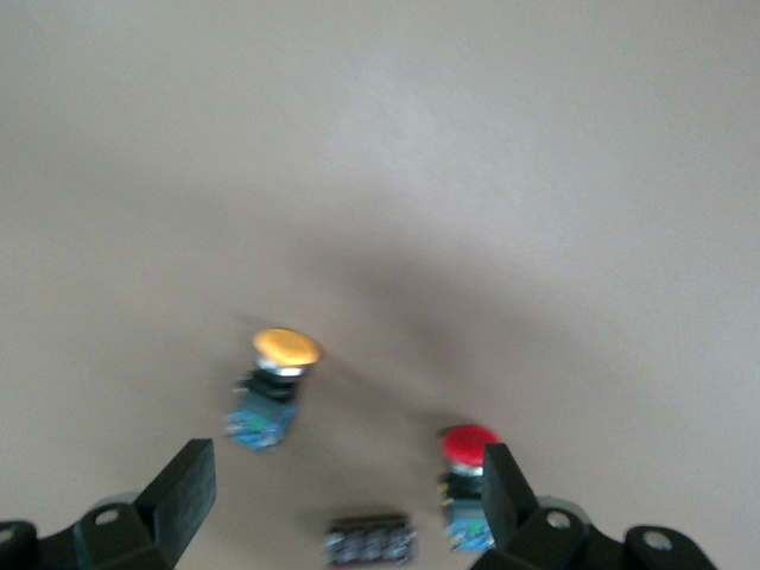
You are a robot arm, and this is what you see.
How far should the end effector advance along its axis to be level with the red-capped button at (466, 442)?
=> 13.7 cm
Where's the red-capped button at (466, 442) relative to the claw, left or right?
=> Right
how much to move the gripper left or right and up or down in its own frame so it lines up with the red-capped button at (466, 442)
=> 6.8 cm right; 6.1 cm down
